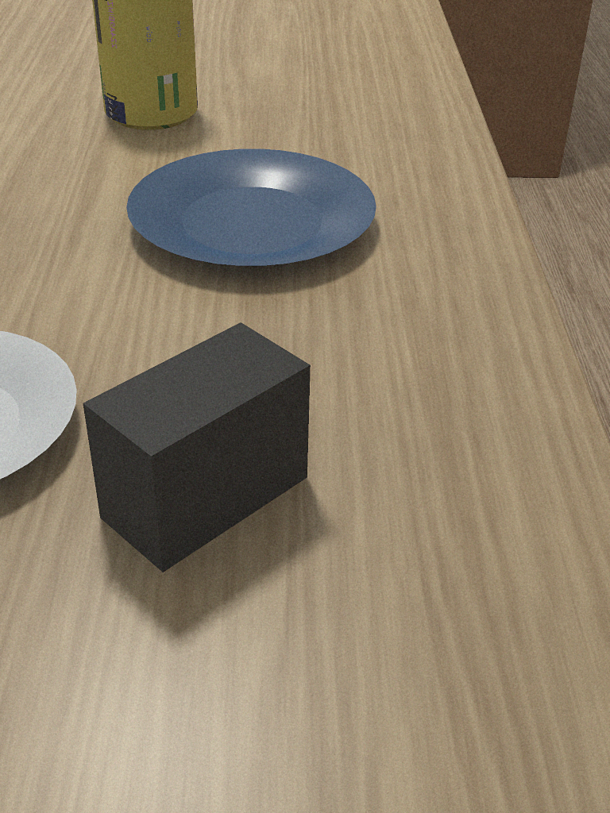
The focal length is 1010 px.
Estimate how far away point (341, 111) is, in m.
0.941
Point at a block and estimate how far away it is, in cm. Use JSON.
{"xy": [199, 442], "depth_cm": 46.8}
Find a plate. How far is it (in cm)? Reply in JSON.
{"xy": [251, 207], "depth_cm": 78.2}
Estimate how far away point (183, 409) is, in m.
0.474
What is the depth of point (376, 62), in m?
1.042
